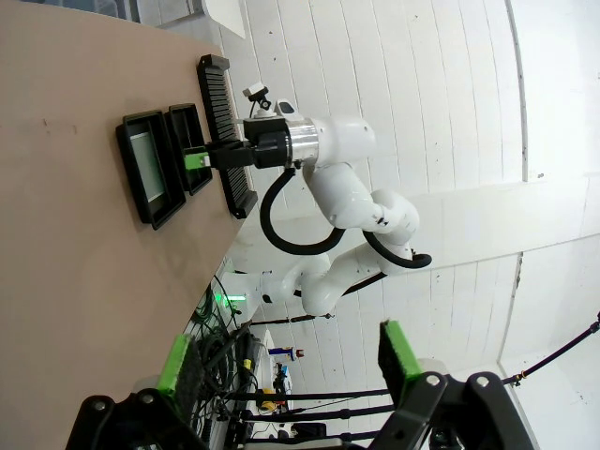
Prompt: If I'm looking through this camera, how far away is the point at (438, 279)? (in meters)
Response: Its depth is about 2.339 m.

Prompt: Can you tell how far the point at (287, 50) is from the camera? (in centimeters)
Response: Its depth is about 186.2 cm.

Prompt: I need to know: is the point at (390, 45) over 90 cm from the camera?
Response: yes

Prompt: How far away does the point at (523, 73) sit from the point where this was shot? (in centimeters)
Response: 172.3 cm, roughly.

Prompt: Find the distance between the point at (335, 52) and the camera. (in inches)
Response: Close to 72.6 in.

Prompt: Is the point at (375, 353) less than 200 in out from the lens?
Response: yes

